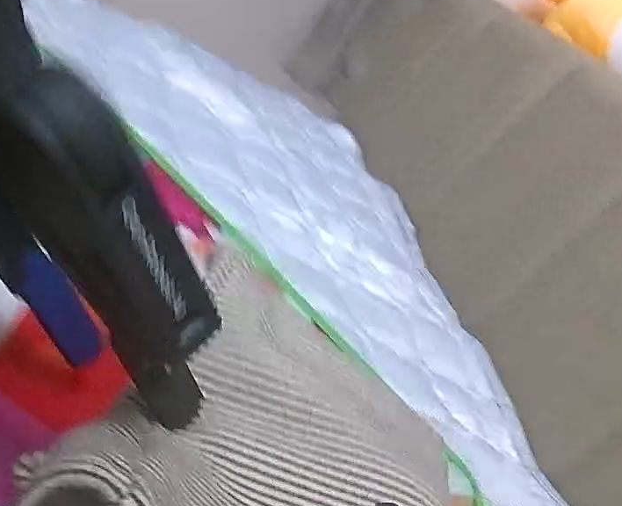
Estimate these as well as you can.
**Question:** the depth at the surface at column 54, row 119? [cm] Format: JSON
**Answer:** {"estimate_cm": 12.4}

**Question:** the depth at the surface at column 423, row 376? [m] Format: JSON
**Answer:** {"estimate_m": 0.506}

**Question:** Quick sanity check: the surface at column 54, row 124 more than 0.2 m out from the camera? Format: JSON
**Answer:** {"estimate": false}

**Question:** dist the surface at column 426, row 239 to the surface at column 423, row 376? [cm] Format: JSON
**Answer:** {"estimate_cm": 33.2}

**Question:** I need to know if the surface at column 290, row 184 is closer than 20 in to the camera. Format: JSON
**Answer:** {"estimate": false}

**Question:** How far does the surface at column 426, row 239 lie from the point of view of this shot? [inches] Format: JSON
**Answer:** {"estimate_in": 32.0}

